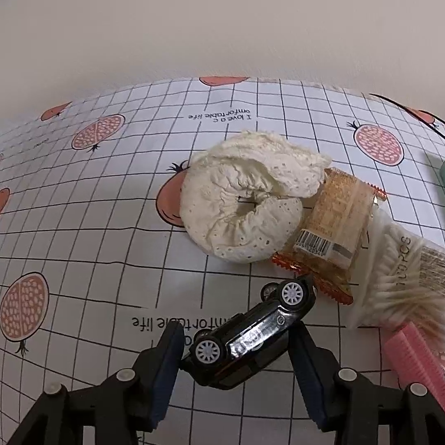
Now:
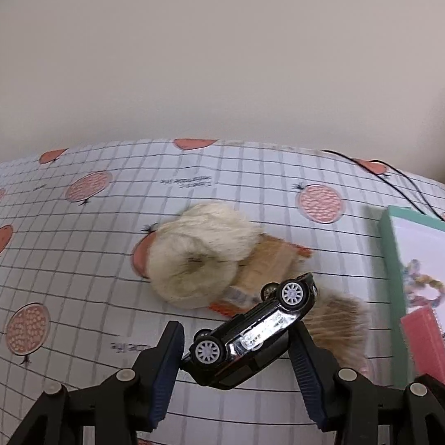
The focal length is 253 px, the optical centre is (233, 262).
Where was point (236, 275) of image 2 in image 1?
[306, 216]
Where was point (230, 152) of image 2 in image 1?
[268, 88]
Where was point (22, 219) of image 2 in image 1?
[20, 178]
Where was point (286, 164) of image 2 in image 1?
[334, 102]
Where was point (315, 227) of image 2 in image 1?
[380, 169]
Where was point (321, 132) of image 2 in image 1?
[363, 75]
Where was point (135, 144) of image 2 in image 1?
[153, 85]
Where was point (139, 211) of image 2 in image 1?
[163, 149]
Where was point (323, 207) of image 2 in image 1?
[383, 148]
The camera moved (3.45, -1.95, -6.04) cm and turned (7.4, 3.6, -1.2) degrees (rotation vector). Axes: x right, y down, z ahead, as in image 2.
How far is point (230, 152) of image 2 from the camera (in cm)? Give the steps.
In image 1: (268, 88)
Lens distortion: too large to triangulate
Depth by eye ≈ 34.9 cm
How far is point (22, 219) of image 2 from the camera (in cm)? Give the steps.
In image 1: (20, 178)
Lens distortion: too large to triangulate
Depth by eye ≈ 28.2 cm
